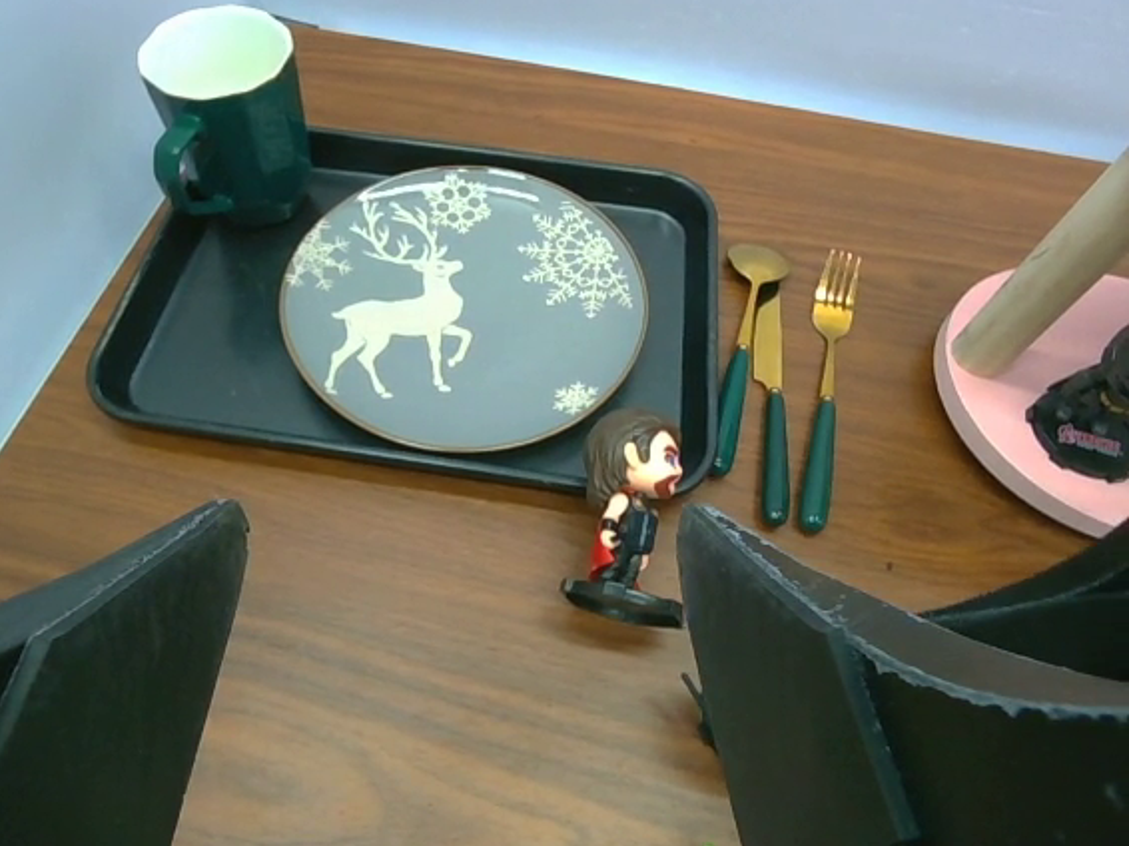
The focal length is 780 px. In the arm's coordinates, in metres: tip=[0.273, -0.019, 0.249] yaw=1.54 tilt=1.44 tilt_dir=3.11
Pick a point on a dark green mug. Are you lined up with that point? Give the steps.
Dark green mug: pixel (218, 66)
Spot straight below the gripper: (470, 748)
Gap right in the picture ≈ -0.144 m
Gap up in the picture ≈ 0.323 m
Picture right, in the arm's axes = (cos(yaw), sin(yaw)) = (cos(1.54), sin(1.54)) = (0.031, 1.000)
Picture up, in the arm's axes = (-sin(yaw), cos(yaw)) = (-1.000, 0.031)
Move = gap right × picture right + gap up × picture up = -0.144 × (0.031, 1.000) + 0.323 × (-1.000, 0.031) = (-0.327, -0.134) m
Target = tip + move = (0.273, -0.019) + (-0.327, -0.134) = (-0.054, -0.153) m
Distance to move = √((-0.327)² + (-0.134)²) = 0.353 m
Lined up (within 0.02 m)? 0.353 ≥ 0.02, so no
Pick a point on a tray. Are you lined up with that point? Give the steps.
Tray: pixel (192, 358)
Spot straight below the gripper: (470, 748)
Gap right in the picture ≈ -0.167 m
Gap up in the picture ≈ 0.209 m
Picture right, in the arm's axes = (cos(yaw), sin(yaw)) = (cos(1.54), sin(1.54)) = (0.031, 1.000)
Picture up, in the arm's axes = (-sin(yaw), cos(yaw)) = (-1.000, 0.031)
Move = gap right × picture right + gap up × picture up = -0.167 × (0.031, 1.000) + 0.209 × (-1.000, 0.031) = (-0.214, -0.161) m
Target = tip + move = (0.273, -0.019) + (-0.214, -0.161) = (0.059, -0.180) m
Distance to move = √((-0.214)² + (-0.161)²) = 0.268 m
Lined up (within 0.02 m)? 0.268 ≥ 0.02, so no
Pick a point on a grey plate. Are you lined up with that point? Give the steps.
Grey plate: pixel (461, 308)
Spot straight below the gripper: (470, 748)
Gap right in the picture ≈ -0.010 m
Gap up in the picture ≈ 0.243 m
Picture right, in the arm's axes = (cos(yaw), sin(yaw)) = (cos(1.54), sin(1.54)) = (0.031, 1.000)
Picture up, in the arm's axes = (-sin(yaw), cos(yaw)) = (-1.000, 0.031)
Move = gap right × picture right + gap up × picture up = -0.010 × (0.031, 1.000) + 0.243 × (-1.000, 0.031) = (-0.243, -0.002) m
Target = tip + move = (0.273, -0.019) + (-0.243, -0.002) = (0.030, -0.021) m
Distance to move = √((-0.243)² + (-0.002)²) = 0.243 m
Lined up (within 0.02 m)? 0.243 ≥ 0.02, so no
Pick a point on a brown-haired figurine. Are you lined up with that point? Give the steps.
Brown-haired figurine: pixel (635, 445)
Spot straight below the gripper: (470, 748)
Gap right in the picture ≈ 0.074 m
Gap up in the picture ≈ 0.118 m
Picture right, in the arm's axes = (cos(yaw), sin(yaw)) = (cos(1.54), sin(1.54)) = (0.031, 1.000)
Picture up, in the arm's axes = (-sin(yaw), cos(yaw)) = (-1.000, 0.031)
Move = gap right × picture right + gap up × picture up = 0.074 × (0.031, 1.000) + 0.118 × (-1.000, 0.031) = (-0.116, 0.078) m
Target = tip + move = (0.273, -0.019) + (-0.116, 0.078) = (0.157, 0.059) m
Distance to move = √((-0.116)² + 0.078²) = 0.140 m
Lined up (within 0.02 m)? 0.140 ≥ 0.02, so no
